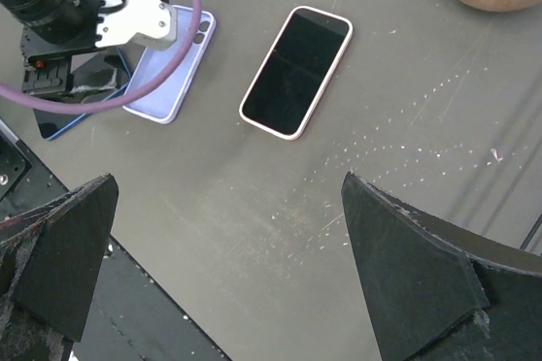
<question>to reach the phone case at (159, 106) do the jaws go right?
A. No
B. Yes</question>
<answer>A. No</answer>
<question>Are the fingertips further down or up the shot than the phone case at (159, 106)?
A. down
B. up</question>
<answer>A. down</answer>
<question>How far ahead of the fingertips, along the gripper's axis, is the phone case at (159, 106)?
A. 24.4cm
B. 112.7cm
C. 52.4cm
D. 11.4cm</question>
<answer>A. 24.4cm</answer>
